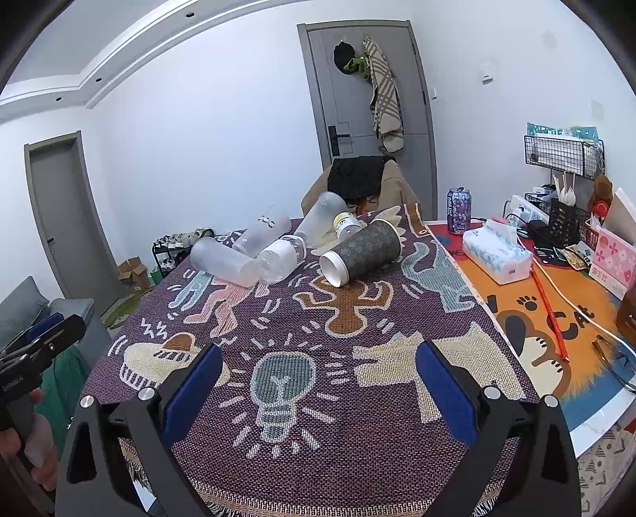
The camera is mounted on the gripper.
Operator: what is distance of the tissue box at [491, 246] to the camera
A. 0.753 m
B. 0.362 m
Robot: B
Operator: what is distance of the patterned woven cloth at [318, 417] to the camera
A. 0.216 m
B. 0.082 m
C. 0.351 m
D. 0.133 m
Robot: A
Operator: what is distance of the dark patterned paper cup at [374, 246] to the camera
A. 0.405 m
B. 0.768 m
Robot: A
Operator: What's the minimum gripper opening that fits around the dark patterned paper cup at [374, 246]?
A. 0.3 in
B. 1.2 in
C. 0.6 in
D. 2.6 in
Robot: D
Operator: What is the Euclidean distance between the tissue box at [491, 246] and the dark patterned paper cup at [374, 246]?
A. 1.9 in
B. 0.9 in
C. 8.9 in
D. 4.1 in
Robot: C
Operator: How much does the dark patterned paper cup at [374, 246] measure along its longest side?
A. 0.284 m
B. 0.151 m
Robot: B
